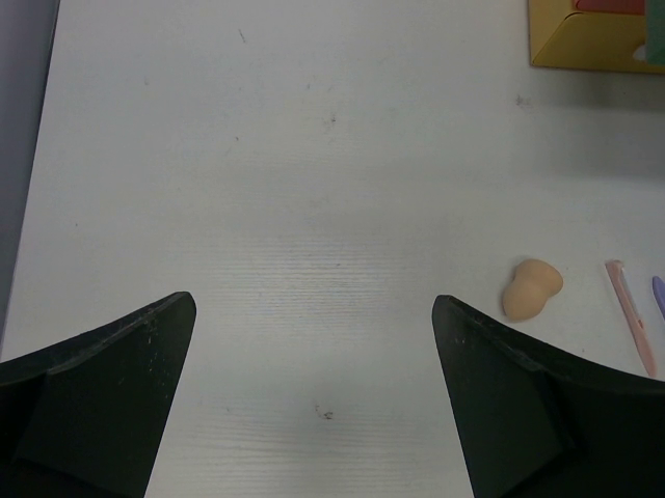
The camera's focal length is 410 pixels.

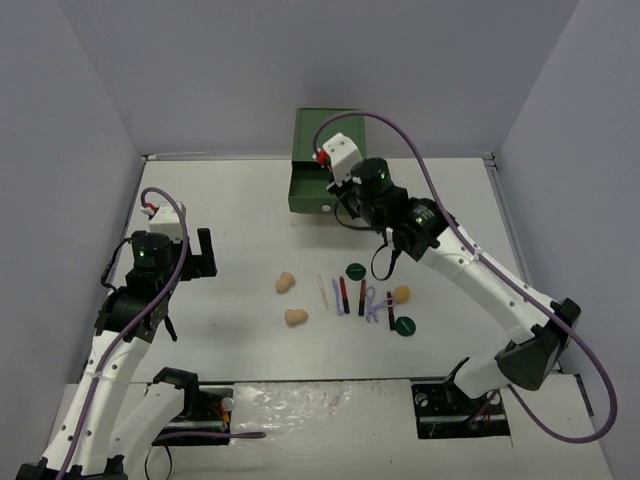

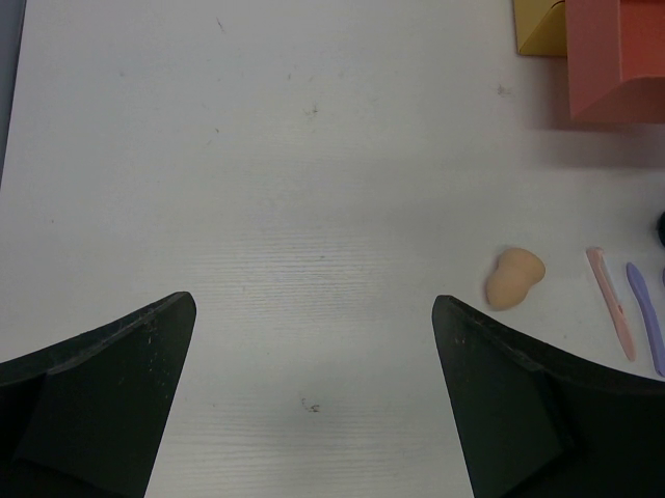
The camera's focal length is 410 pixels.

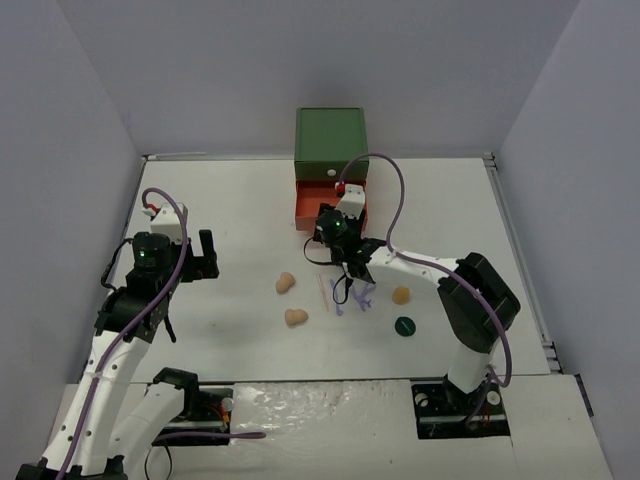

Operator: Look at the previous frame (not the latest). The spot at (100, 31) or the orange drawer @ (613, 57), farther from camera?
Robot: The spot at (100, 31).
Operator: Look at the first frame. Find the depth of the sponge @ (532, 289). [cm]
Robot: 33.7 centimeters.
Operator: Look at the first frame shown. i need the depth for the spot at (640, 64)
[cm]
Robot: 39.4 centimeters.
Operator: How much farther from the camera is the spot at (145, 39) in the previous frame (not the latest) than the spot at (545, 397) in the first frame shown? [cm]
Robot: 32.6 centimeters.
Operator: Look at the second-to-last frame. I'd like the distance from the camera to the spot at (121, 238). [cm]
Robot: 36.1 centimeters.
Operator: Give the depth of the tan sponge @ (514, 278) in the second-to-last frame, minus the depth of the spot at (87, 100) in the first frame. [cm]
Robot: -5.6 centimeters.
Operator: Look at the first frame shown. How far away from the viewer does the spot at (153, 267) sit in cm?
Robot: 36.3 centimeters.
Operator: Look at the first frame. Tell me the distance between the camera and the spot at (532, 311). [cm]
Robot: 34.1 centimeters.
